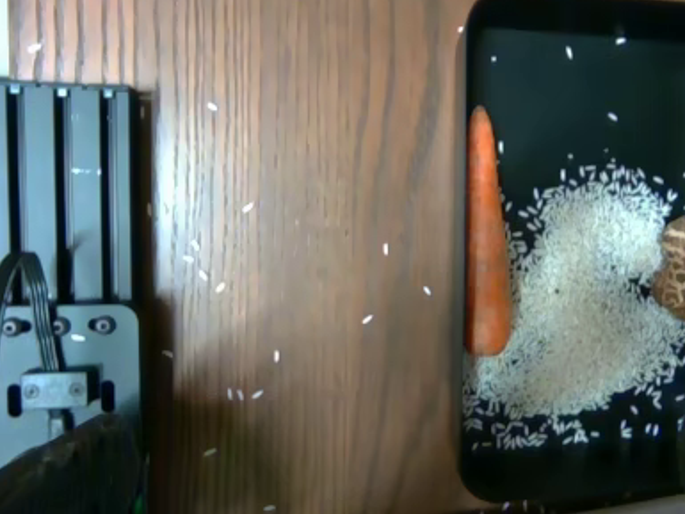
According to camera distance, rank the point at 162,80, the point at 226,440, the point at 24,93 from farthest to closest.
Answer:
1. the point at 226,440
2. the point at 162,80
3. the point at 24,93

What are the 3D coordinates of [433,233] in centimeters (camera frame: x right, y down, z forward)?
(5.2, -1.3, 32.5)

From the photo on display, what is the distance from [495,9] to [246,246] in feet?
0.604

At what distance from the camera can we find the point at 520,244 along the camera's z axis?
326mm

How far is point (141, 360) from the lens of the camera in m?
0.290

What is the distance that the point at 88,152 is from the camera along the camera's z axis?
0.285m

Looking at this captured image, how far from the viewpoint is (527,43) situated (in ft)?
1.031

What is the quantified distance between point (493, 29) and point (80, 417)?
28.9cm

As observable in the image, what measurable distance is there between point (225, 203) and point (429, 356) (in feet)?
0.467

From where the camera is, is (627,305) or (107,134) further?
(627,305)

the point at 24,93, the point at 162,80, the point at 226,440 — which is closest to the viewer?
the point at 24,93

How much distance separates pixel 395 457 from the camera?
1.109 ft

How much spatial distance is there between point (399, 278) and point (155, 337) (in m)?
0.133

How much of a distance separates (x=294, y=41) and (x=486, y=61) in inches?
4.17

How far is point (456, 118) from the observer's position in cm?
31.8

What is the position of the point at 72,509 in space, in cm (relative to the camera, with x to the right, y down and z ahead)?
(-3.6, 3.4, 8.4)

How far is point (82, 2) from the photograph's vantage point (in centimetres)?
29.5

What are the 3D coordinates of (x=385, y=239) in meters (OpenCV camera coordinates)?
(0.025, -0.010, 0.323)

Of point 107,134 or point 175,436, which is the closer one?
point 107,134

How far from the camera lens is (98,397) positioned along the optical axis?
0.947 feet

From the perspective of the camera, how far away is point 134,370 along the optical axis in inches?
11.36

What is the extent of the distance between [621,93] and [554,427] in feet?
0.675

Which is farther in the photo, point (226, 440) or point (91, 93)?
point (226, 440)
